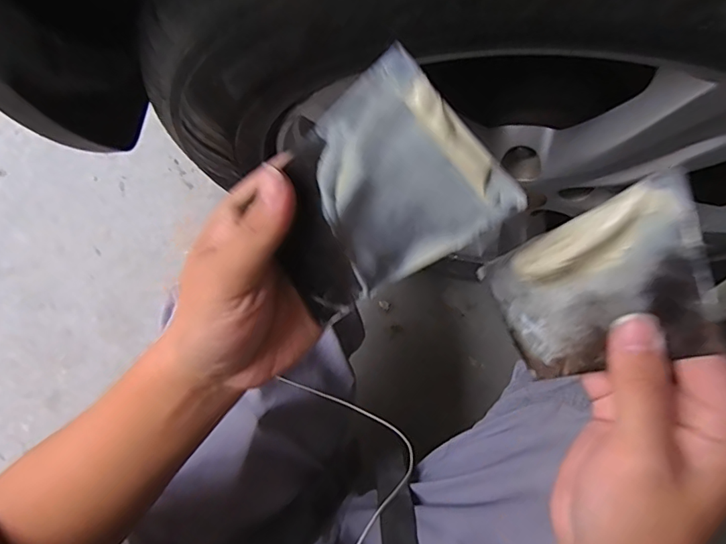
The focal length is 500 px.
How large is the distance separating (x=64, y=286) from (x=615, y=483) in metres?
0.844

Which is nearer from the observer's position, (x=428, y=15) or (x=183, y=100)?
(x=428, y=15)

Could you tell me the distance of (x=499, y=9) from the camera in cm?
21.5

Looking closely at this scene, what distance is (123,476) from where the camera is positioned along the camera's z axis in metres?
0.310

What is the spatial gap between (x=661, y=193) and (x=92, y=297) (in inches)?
32.95

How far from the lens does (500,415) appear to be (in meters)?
0.515

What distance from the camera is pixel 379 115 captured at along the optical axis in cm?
18.9

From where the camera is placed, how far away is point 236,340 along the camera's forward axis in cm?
23.6

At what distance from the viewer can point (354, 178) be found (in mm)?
210

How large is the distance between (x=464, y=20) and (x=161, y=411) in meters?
0.256

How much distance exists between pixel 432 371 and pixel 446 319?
0.275 ft

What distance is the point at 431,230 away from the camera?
212 mm

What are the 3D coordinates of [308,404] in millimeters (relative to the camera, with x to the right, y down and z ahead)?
(-51, 125, 471)

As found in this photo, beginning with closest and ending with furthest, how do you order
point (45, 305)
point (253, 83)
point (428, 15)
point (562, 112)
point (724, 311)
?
point (428, 15) → point (253, 83) → point (562, 112) → point (724, 311) → point (45, 305)

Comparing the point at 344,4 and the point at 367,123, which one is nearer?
the point at 367,123

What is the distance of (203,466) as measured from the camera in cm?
41.8

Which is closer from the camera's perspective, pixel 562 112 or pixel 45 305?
pixel 562 112

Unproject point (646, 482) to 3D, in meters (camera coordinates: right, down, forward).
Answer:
(0.115, 0.085, 0.196)

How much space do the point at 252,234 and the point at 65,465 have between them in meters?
0.212

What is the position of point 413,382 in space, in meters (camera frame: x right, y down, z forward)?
(0.079, 0.174, 0.774)

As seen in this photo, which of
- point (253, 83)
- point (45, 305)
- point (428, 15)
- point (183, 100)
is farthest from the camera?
point (45, 305)

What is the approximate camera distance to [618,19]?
0.209 metres

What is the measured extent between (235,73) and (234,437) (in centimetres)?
29.0
